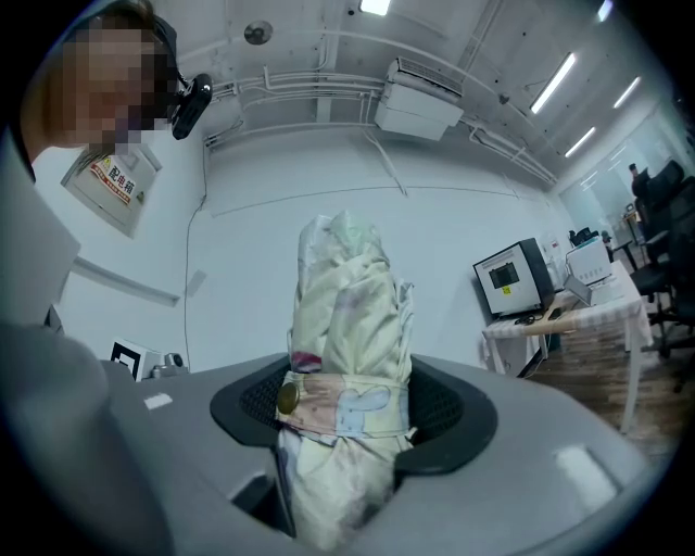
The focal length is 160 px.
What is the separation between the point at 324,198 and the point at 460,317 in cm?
139.5

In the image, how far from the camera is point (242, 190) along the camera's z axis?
114.0cm

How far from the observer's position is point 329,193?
4.063ft

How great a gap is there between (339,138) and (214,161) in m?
1.375

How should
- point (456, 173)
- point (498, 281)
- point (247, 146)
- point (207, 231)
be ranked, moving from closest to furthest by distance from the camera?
point (498, 281) → point (207, 231) → point (247, 146) → point (456, 173)

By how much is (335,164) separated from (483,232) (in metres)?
1.621

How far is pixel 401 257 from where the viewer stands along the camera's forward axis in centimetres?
114.9

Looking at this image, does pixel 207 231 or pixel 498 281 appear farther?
pixel 207 231

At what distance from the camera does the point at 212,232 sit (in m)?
1.007

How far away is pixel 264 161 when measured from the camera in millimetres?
1273

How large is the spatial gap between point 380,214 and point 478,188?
1.568 meters

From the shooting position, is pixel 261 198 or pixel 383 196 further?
pixel 383 196

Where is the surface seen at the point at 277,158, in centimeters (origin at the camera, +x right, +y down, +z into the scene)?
(-69.8, -111.2, 130.5)

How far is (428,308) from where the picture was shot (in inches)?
41.61

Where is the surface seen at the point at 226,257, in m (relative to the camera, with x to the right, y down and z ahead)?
(-0.852, -0.109, 0.970)

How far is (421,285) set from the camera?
1.104 metres

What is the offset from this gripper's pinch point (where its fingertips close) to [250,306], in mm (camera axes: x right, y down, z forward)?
(-607, 151, 800)

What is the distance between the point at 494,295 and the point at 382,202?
3.704ft

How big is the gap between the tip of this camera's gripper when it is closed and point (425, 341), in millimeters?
1088

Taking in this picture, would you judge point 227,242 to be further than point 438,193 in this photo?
No

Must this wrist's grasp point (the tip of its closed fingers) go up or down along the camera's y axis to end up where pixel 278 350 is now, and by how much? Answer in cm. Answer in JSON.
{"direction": "down", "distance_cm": 39.1}

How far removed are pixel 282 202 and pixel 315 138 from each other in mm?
983

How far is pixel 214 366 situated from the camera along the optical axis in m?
0.750

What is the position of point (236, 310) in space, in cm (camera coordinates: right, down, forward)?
(-70.7, 22.6, 88.5)

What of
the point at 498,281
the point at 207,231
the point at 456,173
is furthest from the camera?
the point at 456,173

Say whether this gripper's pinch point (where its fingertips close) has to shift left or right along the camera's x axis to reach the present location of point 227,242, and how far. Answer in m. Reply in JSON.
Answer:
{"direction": "left", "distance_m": 0.871}

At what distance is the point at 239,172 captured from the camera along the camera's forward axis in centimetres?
120.0
